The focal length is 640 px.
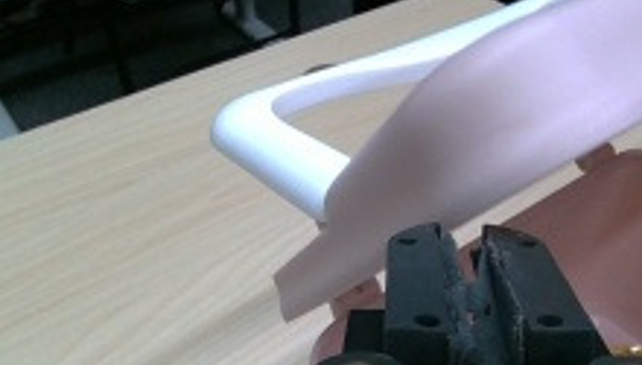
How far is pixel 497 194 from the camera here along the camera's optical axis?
0.110m

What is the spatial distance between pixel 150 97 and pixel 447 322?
55.4cm

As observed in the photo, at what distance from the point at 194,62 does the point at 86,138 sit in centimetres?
141.3

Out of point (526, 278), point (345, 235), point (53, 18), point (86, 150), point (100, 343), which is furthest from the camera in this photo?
point (53, 18)

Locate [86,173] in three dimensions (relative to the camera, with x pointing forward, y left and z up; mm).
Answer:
(515, 177, 5)

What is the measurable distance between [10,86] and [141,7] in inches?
27.57

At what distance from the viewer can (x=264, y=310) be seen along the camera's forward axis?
399 mm

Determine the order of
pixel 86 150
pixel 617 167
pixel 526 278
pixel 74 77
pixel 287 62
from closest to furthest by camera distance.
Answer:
pixel 526 278
pixel 617 167
pixel 86 150
pixel 287 62
pixel 74 77

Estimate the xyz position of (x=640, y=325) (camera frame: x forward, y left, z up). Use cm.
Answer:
(34.7, -18.8, -8.4)

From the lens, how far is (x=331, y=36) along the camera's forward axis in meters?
0.675

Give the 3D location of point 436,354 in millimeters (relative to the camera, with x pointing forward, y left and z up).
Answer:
(75, -14, -21)

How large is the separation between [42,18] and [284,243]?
1.844 meters

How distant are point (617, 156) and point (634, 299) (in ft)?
0.322

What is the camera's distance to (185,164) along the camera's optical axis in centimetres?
51.8

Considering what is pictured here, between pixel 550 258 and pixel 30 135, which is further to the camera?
pixel 30 135

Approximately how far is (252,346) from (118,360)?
0.077 metres

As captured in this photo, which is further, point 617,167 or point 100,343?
point 100,343

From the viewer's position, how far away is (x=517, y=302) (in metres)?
0.079

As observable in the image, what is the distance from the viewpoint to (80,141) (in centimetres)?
54.9

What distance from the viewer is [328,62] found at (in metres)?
0.634

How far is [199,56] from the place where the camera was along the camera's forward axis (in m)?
1.949

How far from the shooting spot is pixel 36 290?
1.390 feet

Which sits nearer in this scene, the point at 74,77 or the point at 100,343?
the point at 100,343
